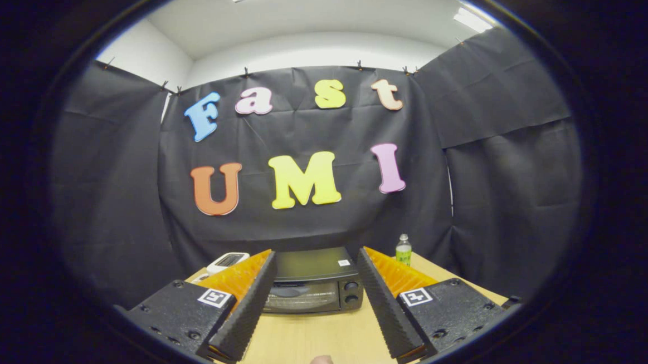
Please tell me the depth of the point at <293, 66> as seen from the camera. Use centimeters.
109.2 cm.
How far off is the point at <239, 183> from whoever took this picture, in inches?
34.8 in.
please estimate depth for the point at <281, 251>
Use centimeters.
81.9 cm.
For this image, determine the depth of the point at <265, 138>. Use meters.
0.953 m.
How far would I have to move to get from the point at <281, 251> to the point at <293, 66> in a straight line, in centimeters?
145.4 cm.
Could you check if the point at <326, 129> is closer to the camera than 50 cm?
No.
